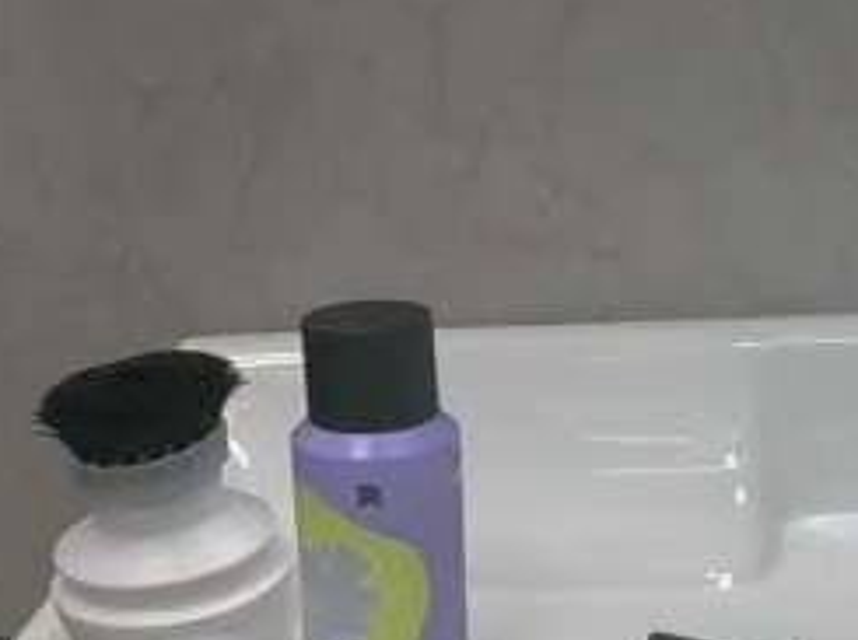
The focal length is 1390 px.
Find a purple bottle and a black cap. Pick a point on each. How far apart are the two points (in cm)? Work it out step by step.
Purple bottle: pixel (376, 449), depth ≈ 34.2 cm
Black cap: pixel (369, 347), depth ≈ 34.0 cm
Gap in the image plane ≈ 2.5 cm
Depth gap = 34.2 − 34.0 = 0.2 cm
Distance = √(gap in the image plane² + depth gap²) = √(2.5² + 0.2²) = 2.5 cm
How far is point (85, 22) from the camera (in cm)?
51.9
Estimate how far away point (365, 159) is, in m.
0.514
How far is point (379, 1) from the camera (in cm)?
49.6
